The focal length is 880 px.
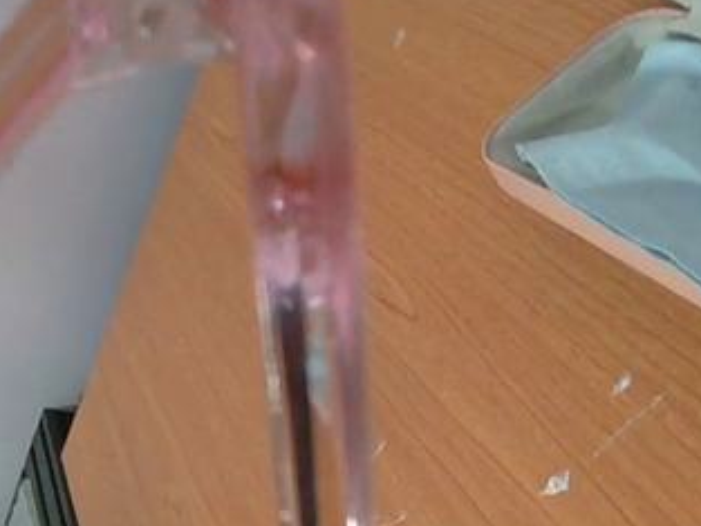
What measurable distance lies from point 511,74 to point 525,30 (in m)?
0.017

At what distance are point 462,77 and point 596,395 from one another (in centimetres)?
14.9

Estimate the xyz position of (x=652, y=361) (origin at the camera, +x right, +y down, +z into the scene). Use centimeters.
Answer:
(8.7, 2.9, 25.9)

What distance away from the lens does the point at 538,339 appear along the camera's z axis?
29.7 cm

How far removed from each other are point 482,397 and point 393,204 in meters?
0.105

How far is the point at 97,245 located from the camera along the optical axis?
70.6 cm

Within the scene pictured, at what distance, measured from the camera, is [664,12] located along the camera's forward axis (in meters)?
0.269

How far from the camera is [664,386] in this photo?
0.832ft

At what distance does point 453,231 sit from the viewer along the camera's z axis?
347 millimetres

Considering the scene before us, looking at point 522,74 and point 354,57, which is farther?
point 354,57

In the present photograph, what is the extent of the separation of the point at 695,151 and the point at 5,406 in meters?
0.657

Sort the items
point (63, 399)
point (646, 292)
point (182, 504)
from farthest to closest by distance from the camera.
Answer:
1. point (63, 399)
2. point (182, 504)
3. point (646, 292)

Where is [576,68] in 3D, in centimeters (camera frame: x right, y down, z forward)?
(6.7, -5.8, 27.7)

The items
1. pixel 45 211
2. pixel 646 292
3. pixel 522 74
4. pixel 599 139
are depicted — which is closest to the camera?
pixel 599 139

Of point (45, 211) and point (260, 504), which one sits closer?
point (260, 504)

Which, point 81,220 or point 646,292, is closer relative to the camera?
point 646,292

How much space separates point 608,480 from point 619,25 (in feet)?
0.446

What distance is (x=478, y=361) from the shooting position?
31.9 cm

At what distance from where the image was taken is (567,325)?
289mm

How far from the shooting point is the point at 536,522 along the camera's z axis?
10.98 inches

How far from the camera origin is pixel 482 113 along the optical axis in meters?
0.349

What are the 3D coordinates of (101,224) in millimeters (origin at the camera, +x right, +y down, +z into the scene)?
(-200, -30, 699)

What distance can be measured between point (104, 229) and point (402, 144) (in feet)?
1.258
